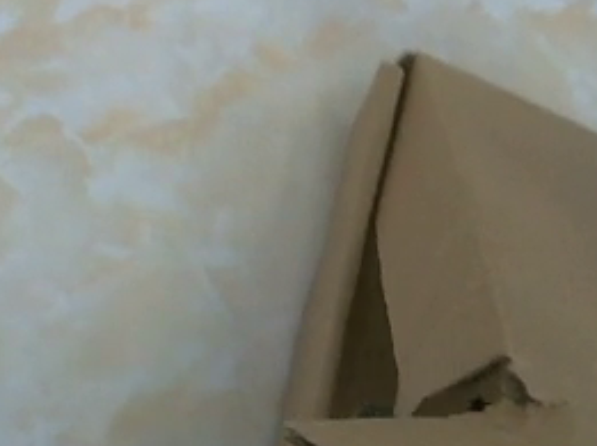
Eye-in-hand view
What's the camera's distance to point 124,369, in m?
0.197 m.
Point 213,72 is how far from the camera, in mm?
238 mm.
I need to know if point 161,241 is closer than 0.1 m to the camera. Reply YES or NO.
NO.
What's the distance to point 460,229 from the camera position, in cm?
16.1 cm.
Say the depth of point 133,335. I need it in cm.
20.2 cm.
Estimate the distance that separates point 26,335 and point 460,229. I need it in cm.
9.5 cm.
